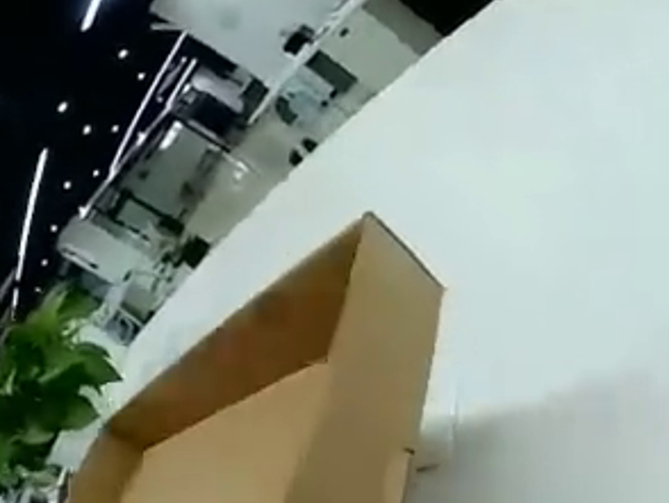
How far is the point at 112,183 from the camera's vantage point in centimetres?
519.5

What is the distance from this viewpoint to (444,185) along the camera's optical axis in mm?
393

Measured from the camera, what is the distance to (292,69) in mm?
3338

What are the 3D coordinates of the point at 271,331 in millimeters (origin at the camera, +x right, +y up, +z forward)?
(-26, -33, 198)

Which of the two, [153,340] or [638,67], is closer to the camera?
[638,67]

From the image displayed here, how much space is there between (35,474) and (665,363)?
2.692ft

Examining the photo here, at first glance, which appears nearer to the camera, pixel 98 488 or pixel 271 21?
pixel 98 488

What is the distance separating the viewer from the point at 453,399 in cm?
23.6

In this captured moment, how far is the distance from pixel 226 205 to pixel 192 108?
1290 mm

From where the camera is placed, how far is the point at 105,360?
2.283ft

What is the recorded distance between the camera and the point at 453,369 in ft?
0.822

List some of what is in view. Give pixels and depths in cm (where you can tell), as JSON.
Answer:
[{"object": "lid", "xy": [208, 481]}, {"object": "potted plant", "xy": [37, 399], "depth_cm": 60.2}]

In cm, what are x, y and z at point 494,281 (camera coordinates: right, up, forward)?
(9.3, -1.4, 26.9)

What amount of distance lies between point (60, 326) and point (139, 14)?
5185 millimetres

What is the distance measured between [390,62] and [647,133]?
276.9 cm

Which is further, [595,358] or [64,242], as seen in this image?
[64,242]

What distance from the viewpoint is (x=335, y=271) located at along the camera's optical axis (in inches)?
6.51

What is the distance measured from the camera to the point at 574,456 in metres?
0.162
